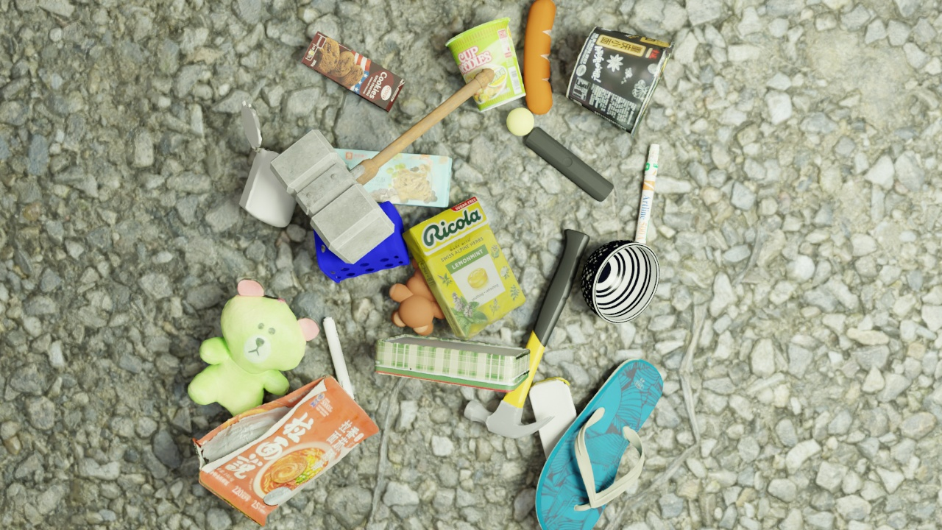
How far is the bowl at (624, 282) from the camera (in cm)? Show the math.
Edge pixels: (619, 240), (619, 323)
Actual span parallel to the image plane ≈ 12.1 cm
Span in pixels = 323 − 240 = 83 px
Focal length ≈ 680 px
Distance from the camera = focal length × actual span / span in pixels = 680 × 12.1 / 83 = 99.1 cm
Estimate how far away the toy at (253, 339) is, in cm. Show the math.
Edge pixels: (262, 287), (193, 401)
Actual span parallel to the image plane ≈ 19.6 cm
Span in pixels = √((262 − 193)² + (401 − 287)²) = 133 px
Distance from the camera = focal length × actual span / span in pixels = 680 × 19.6 / 133 = 100.2 cm
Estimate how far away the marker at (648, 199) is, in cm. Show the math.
Edge pixels: (655, 143), (639, 242)
Actual span parallel to the image plane ≈ 14.9 cm
Span in pixels = √((655 − 639)² + (242 − 143)²) = 100 px
Distance from the camera = focal length × actual span / span in pixels = 680 × 14.9 / 100 = 101.3 cm
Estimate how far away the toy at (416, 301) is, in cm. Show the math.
Edge pixels: (414, 259), (427, 335)
Actual span parallel to the image plane ≈ 11.5 cm
Span in pixels = √((427 − 414)² + (335 − 259)²) = 77 px
Distance from the camera = focal length × actual span / span in pixels = 680 × 11.5 / 77 = 101.6 cm
